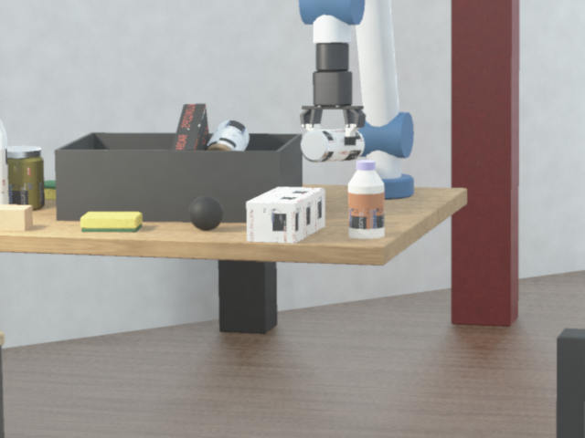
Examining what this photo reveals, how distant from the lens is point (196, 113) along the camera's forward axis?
3837 mm

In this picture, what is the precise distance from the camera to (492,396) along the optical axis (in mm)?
6169

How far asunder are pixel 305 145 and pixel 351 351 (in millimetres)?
3140

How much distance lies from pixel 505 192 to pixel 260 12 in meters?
0.99

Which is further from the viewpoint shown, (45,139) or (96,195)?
(45,139)

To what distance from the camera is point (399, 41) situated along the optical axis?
755.6 centimetres

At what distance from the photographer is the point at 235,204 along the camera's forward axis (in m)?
3.71

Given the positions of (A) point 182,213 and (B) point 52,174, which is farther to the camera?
(B) point 52,174

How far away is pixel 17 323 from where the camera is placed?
6896 mm

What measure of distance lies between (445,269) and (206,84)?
3.882ft

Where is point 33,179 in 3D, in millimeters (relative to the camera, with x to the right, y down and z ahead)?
(-446, -68, 3864)

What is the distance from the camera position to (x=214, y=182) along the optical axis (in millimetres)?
3712

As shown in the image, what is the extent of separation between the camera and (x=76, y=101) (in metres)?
6.91

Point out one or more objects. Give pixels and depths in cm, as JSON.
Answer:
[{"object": "bottle", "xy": [366, 203], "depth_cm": 353.2}, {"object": "box", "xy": [285, 214], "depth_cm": 349.8}]

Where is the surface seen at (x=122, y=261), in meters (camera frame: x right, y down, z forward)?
(-0.534, 0.134, 7.073)

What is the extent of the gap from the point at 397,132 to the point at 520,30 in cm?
396.6

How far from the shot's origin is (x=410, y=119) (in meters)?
4.00

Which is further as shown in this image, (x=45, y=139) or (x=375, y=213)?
(x=45, y=139)
